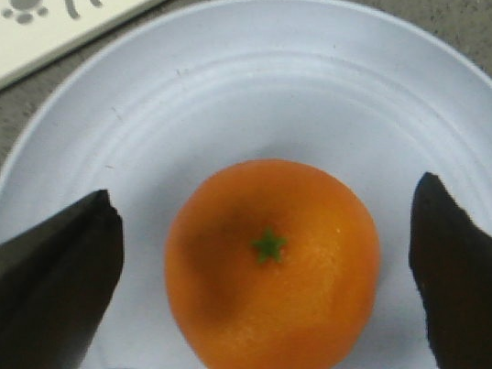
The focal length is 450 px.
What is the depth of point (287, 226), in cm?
13.9
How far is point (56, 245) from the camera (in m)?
0.08
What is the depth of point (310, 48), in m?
0.21
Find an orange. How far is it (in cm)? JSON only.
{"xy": [273, 254], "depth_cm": 13.6}
